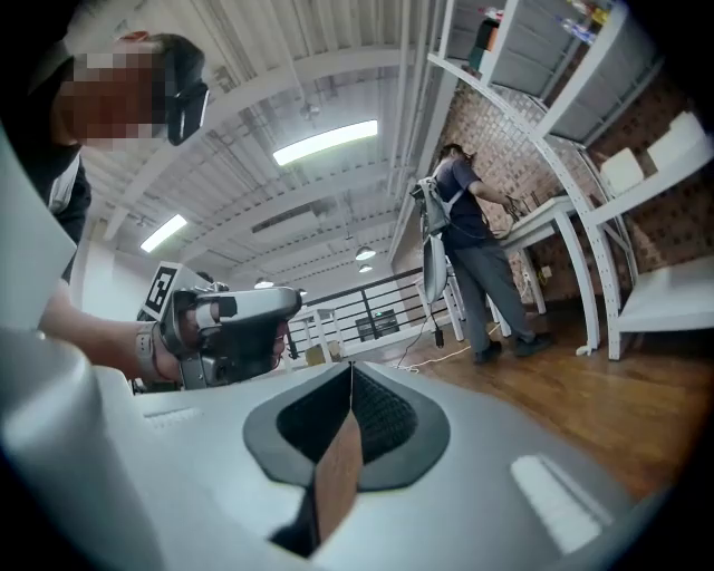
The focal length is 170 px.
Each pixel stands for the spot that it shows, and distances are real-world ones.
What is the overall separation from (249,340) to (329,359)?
5.589 ft

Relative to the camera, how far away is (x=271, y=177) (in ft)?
6.911

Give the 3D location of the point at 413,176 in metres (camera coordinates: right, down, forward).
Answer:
(0.951, -1.751, 2.497)

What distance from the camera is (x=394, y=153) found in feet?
6.400

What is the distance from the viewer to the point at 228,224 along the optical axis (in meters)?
2.485

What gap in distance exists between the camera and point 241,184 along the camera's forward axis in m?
2.000

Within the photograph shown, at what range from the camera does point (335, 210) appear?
3.221 m

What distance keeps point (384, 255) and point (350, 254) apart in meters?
0.901

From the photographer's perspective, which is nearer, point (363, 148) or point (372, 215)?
point (363, 148)

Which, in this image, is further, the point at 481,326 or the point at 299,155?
the point at 299,155

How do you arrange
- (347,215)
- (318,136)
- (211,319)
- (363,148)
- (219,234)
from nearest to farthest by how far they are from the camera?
(211,319) < (318,136) < (363,148) < (219,234) < (347,215)

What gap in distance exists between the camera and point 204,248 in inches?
98.55

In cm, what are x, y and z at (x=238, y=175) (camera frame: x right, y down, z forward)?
(-165.4, -147.1, 184.2)

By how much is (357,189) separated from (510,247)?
2601 millimetres

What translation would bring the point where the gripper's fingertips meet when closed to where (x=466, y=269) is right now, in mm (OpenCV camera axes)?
(668, -123, 802)

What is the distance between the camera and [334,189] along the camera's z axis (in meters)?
2.391

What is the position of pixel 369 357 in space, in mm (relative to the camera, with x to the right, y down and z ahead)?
(149, 873, 1819)

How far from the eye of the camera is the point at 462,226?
84.2 cm

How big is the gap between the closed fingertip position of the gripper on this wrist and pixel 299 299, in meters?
0.072

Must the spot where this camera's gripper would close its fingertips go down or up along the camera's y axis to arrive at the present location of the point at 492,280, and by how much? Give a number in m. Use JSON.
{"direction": "up", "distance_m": 0.055}

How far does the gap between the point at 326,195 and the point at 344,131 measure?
115.4 centimetres

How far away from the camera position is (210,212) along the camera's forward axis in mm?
2168

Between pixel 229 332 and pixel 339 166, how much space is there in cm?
281.9

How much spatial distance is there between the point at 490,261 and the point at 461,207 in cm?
34.6

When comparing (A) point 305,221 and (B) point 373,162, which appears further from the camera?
(A) point 305,221

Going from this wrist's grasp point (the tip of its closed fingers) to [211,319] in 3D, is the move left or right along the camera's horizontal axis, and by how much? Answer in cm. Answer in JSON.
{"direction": "left", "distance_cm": 12.6}

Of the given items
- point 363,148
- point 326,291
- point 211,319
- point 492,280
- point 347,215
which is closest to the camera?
point 211,319
